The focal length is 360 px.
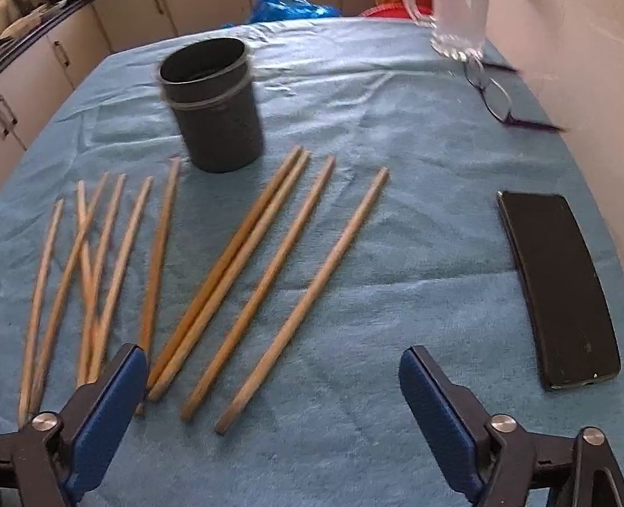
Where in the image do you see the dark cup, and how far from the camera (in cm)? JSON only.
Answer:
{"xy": [213, 106], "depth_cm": 24.7}

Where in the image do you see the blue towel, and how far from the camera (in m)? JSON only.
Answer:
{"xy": [338, 488], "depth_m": 0.166}

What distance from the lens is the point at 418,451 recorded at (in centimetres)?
17.5

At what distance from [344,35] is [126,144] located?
0.354 metres

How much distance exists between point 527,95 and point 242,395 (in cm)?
45.6

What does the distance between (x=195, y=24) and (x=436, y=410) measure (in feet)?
5.425

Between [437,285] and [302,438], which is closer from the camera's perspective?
[302,438]

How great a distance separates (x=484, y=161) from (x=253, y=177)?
0.703 ft

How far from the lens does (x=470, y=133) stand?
0.321 metres

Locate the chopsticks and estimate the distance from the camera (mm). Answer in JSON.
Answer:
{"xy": [222, 279], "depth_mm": 241}

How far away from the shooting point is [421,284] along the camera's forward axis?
235 millimetres

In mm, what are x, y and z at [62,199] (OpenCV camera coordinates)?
(-267, -58, 312)

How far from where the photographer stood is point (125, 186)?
313mm

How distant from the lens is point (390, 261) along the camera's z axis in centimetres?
24.7

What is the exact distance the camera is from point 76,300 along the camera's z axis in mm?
243

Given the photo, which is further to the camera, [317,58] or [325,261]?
[317,58]

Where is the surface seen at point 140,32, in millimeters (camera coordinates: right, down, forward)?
(-754, -1022, 1258)

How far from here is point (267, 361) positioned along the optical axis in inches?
8.14

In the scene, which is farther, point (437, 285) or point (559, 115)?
point (559, 115)

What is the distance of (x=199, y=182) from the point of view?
1.005 feet
